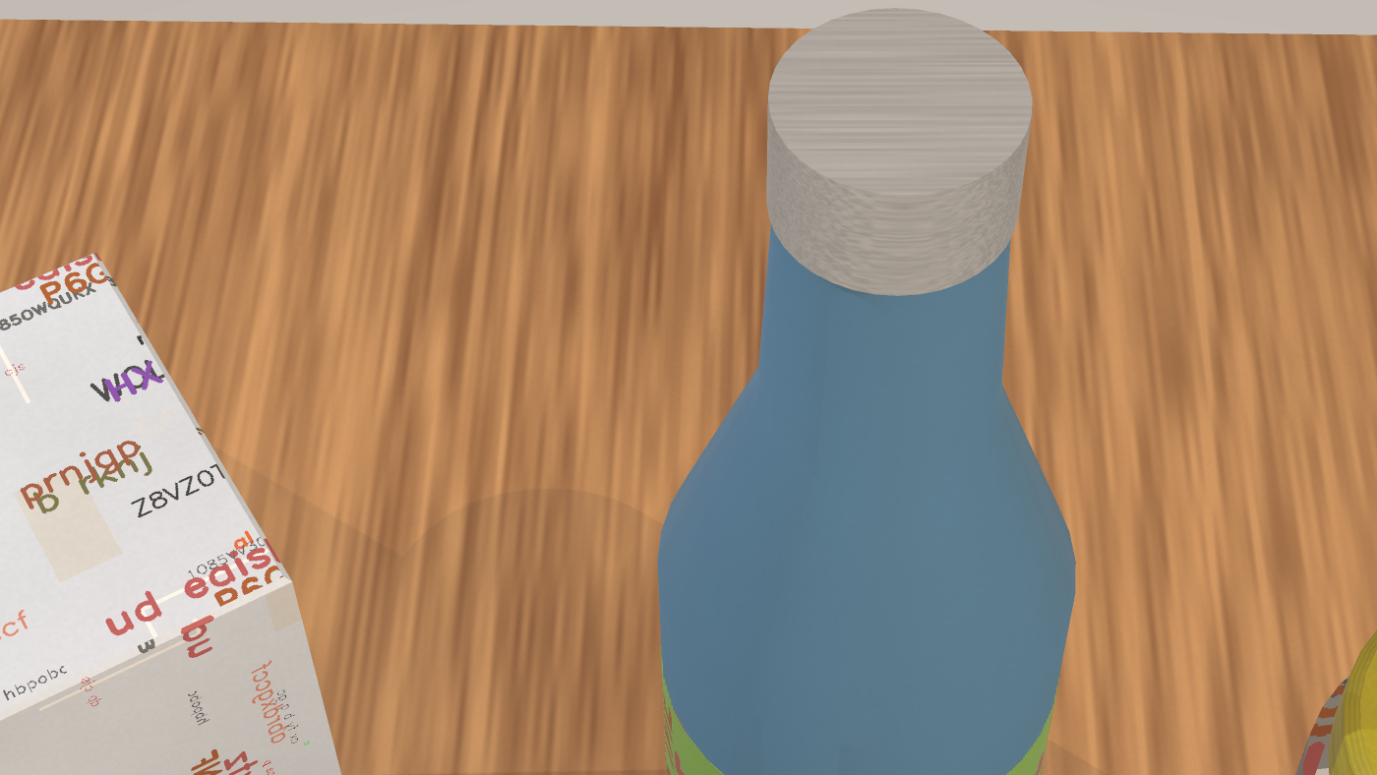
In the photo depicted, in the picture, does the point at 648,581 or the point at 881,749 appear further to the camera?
the point at 648,581

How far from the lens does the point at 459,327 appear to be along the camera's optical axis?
0.56 metres

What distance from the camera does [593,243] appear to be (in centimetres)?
57.5

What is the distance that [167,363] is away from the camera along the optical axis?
554 mm

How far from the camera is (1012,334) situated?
555mm

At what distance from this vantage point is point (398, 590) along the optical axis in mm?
514

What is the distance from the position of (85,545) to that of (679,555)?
0.08 m

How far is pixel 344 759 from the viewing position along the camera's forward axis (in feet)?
1.60

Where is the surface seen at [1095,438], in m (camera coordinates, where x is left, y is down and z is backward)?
(-0.089, 0.011, -0.537)

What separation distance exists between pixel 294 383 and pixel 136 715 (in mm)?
226

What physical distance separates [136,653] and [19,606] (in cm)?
1.8

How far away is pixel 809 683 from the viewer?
0.33 m

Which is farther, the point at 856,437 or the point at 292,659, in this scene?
the point at 292,659

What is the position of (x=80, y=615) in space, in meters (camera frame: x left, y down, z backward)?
(0.080, 0.030, -0.323)

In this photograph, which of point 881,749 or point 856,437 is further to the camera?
point 881,749

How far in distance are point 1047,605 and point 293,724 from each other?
109mm

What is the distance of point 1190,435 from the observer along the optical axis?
53.7 cm
